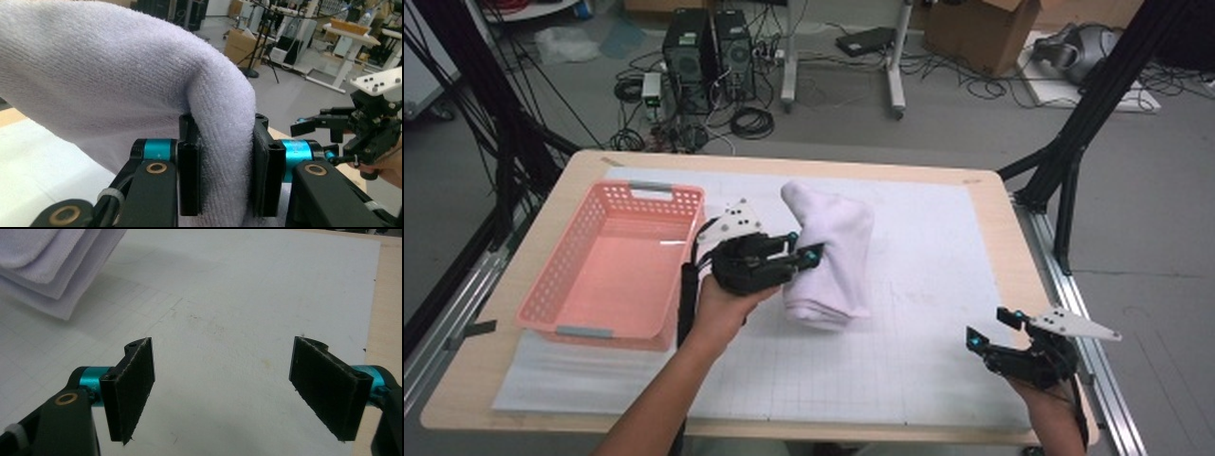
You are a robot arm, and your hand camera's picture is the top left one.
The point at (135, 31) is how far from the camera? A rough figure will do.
9 centimetres

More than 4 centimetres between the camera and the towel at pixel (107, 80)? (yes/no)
yes

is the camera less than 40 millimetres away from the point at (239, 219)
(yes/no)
no

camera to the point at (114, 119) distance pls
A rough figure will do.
10 centimetres

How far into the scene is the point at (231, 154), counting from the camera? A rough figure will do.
8 centimetres

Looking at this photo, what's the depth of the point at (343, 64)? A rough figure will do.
300 centimetres

